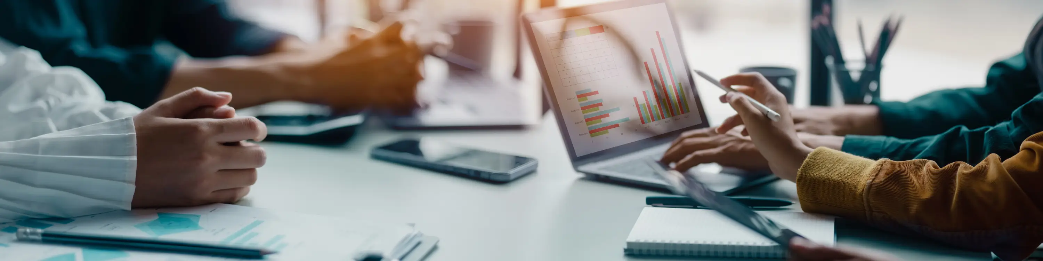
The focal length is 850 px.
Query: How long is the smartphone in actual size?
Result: 16.2 cm
